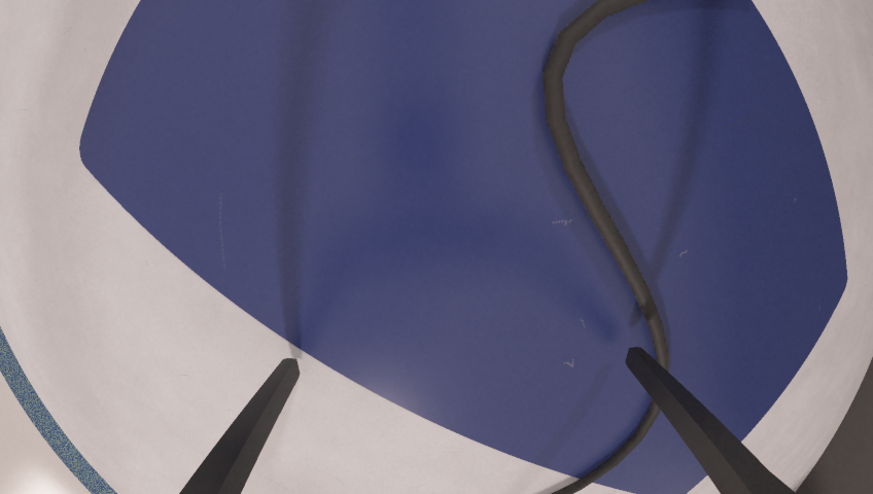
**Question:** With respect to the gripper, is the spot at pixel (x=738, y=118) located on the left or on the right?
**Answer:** right

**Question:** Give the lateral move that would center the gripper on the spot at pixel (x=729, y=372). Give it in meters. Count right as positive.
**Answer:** 0.134

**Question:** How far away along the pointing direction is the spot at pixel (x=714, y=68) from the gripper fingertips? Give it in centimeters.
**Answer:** 0.6

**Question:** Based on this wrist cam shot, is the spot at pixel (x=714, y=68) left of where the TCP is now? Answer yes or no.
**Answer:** no

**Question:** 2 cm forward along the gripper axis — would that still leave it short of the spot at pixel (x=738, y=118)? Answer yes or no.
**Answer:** no

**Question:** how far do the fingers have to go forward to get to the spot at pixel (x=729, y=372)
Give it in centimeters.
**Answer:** 1.0

